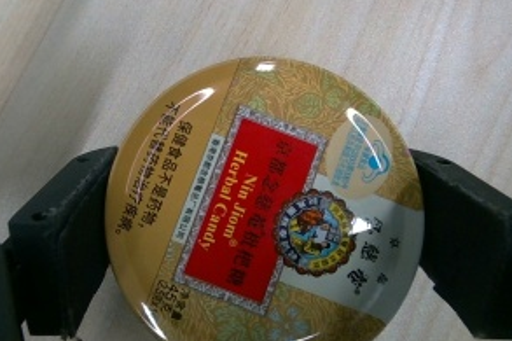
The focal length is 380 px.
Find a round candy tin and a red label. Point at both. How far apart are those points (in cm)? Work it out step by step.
Round candy tin: pixel (266, 215), depth ~ 7.4 cm
Red label: pixel (266, 168), depth ~ 7.5 cm
Offset in the image plane ~ 0.9 cm
Depth offset = 7.5 - 7.4 = 0.1 cm
Total distance = sqrt(offset in the image plane**2 + depth offset**2) = sqrt(0.9**2 + 0.1**2) = 0.9 cm
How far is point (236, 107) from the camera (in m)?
0.076
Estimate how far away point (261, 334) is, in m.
0.072
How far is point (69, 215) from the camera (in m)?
0.069
